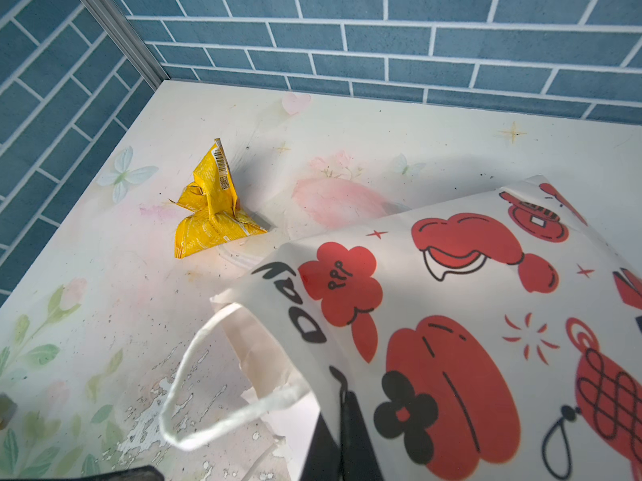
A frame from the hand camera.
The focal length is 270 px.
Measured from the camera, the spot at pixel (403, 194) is 352 mm away.
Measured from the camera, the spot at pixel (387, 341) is 113 mm away.
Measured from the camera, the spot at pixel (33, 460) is 324 mm away.
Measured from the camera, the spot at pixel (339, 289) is 127 mm away.
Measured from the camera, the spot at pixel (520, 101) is 372 mm away.
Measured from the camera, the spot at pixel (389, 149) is 387 mm away.
